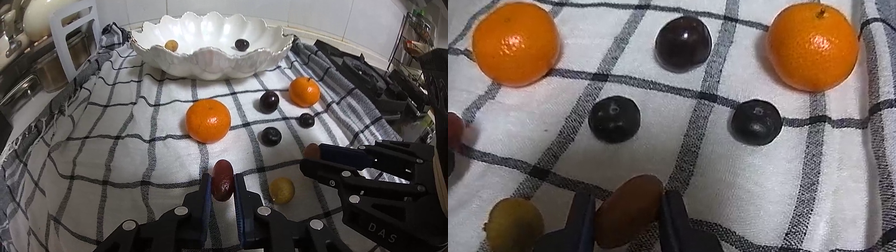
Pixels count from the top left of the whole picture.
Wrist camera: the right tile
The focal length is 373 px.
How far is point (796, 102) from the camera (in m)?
0.163
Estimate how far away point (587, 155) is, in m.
0.158
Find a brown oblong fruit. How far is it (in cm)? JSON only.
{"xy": [628, 209], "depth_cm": 11.7}
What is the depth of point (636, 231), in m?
0.120
